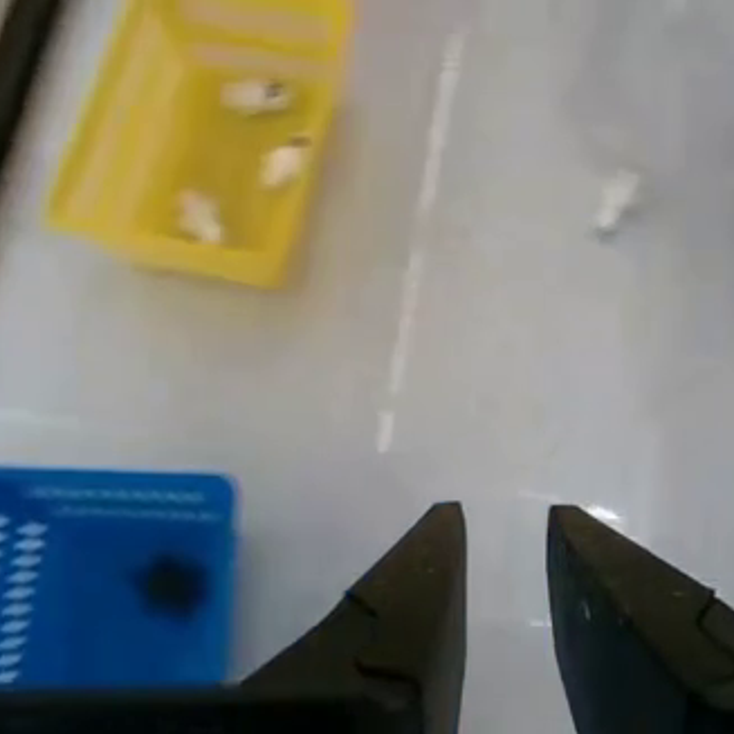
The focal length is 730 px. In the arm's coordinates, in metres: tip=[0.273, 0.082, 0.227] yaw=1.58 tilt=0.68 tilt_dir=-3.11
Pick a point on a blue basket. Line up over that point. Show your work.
Blue basket: pixel (84, 600)
Going straight down, the gripper lands at: (476, 619)
Error right in the image ~ -0.177 m
Error up in the image ~ 0.008 m
Image right, in the arm's axes = (cos(yaw), sin(yaw)) = (cos(1.58), sin(1.58)) = (-0.009, 1.000)
Image up, in the arm's axes = (-sin(yaw), cos(yaw)) = (-1.000, -0.009)
Move = error right * image right + error up * image up = -0.177 * (-0.009, 1.000) + 0.008 * (-1.000, -0.009) = (-0.006, -0.177) m
Goal = tip + move = (0.273, 0.082) + (-0.006, -0.177) = (0.267, -0.095) m
Length of the move = sqrt((-0.006)**2 + (-0.177)**2) = 0.177 m
Lined up to begin with (within 0.02 m)? 0.177 >= 0.02, so no
